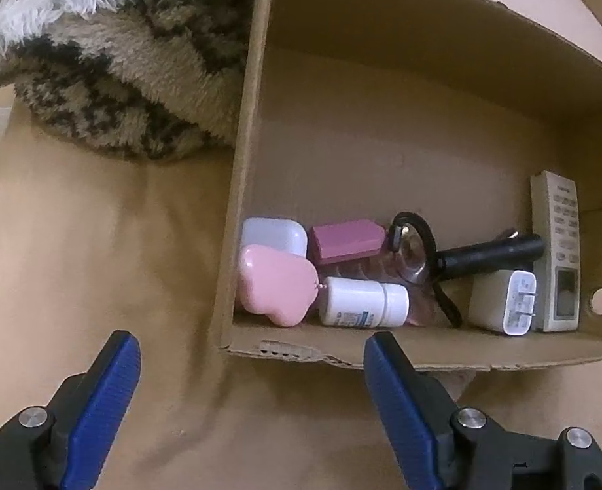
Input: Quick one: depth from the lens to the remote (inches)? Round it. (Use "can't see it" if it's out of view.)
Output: 10 inches from the camera.
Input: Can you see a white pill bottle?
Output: yes
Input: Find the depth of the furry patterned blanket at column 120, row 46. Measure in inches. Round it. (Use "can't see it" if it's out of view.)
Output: About 8 inches.
